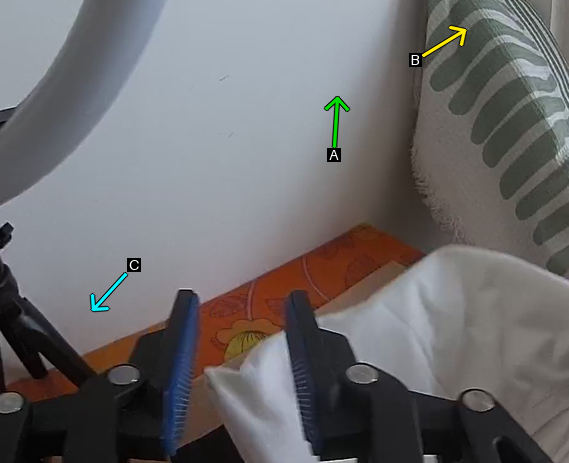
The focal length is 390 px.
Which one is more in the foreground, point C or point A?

point C

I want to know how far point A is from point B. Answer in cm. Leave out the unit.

22

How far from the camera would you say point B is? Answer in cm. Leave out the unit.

43

